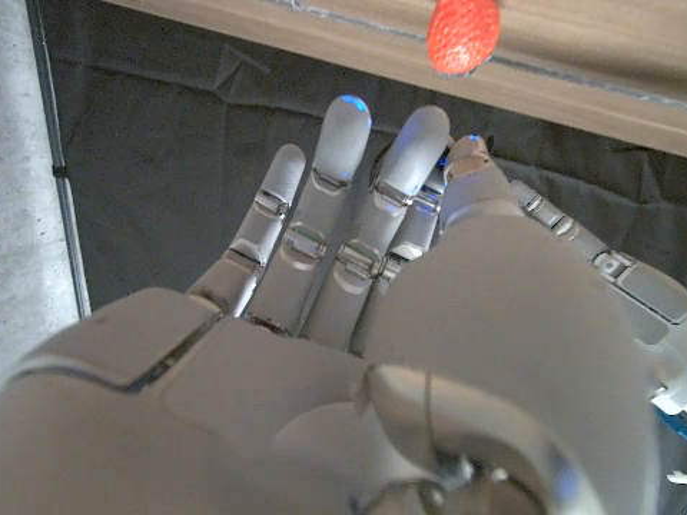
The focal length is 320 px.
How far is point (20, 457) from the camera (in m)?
0.044
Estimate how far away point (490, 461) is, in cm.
4.7
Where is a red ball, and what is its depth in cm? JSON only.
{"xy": [461, 33], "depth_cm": 18.9}
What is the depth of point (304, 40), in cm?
44.7
